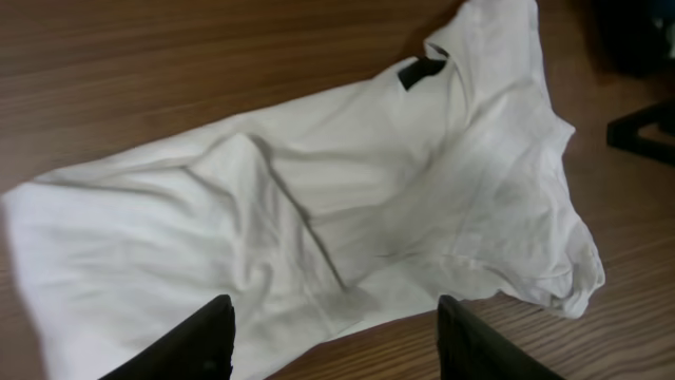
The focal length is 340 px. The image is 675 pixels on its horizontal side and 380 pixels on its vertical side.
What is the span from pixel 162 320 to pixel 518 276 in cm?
28.7

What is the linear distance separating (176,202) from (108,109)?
8.8cm

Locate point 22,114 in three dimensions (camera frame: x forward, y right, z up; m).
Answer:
(0.236, -0.220, 0.053)

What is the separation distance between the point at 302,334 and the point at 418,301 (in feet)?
0.36

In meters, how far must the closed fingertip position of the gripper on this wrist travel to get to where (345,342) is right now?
0.22

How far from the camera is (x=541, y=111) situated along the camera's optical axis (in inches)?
11.92

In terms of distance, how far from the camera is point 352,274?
29.2 centimetres

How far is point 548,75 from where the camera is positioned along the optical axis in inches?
13.81

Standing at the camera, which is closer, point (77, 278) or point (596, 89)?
point (77, 278)

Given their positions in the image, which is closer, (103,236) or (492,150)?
(103,236)

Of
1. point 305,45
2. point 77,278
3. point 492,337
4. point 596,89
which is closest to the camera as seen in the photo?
point 492,337

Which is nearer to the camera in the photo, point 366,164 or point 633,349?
point 366,164

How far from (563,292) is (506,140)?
143 mm

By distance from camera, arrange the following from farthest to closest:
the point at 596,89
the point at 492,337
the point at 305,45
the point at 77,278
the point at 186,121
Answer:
the point at 596,89
the point at 305,45
the point at 186,121
the point at 77,278
the point at 492,337

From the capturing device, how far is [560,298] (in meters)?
0.30

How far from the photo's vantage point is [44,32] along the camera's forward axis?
240 mm

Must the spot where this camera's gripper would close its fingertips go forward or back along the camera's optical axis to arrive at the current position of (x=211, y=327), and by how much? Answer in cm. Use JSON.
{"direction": "back", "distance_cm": 1.8}

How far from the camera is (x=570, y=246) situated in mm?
309

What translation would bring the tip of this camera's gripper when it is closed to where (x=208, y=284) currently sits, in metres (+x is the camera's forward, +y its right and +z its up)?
(0.145, -0.091, -0.032)

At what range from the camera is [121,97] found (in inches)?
9.90

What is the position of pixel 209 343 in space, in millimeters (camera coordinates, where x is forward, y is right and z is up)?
(77, -29, -34)

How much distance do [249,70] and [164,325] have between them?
0.20 meters

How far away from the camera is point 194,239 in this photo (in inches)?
9.46

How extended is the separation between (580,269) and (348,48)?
288mm

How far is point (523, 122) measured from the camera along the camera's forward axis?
11.51 inches

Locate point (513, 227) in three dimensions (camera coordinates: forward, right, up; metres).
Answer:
(0.305, 0.157, -0.033)

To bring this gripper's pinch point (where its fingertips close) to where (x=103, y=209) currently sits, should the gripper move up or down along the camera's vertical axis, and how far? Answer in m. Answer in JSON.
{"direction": "up", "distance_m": 0.022}
